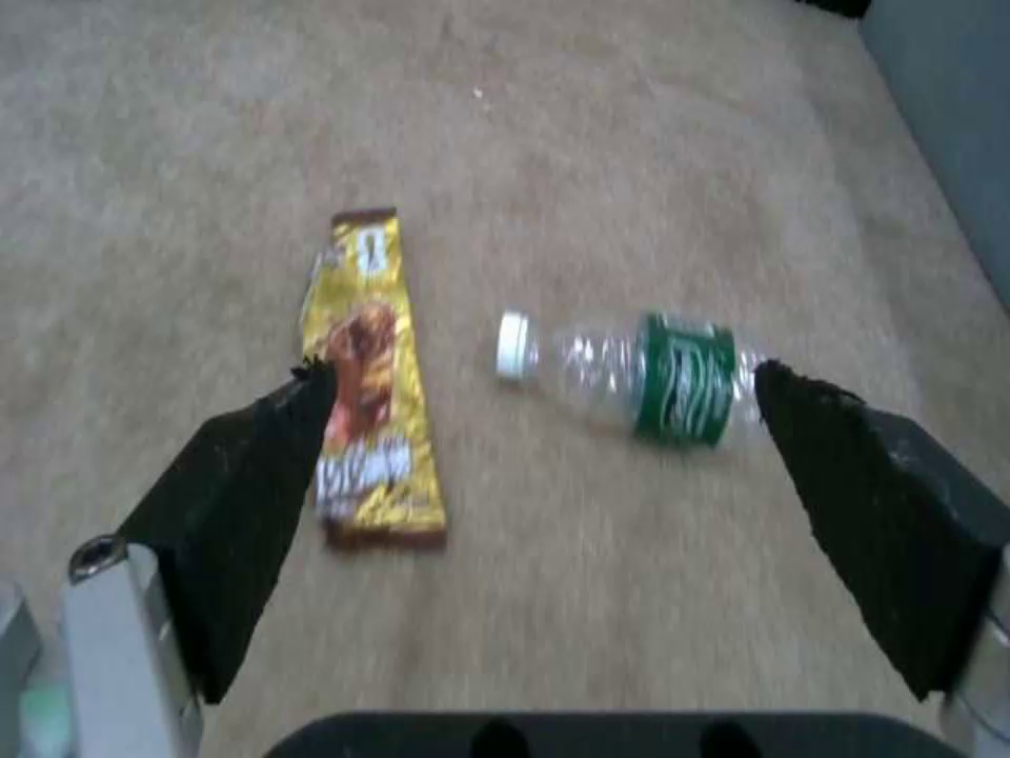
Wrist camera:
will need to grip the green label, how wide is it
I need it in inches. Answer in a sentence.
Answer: The real width of the green label is roughly 2.0 inches.
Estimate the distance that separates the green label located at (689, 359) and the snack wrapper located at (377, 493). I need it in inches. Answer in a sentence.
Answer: As the crow flies, the green label located at (689, 359) to the snack wrapper located at (377, 493) is 7.4 inches.
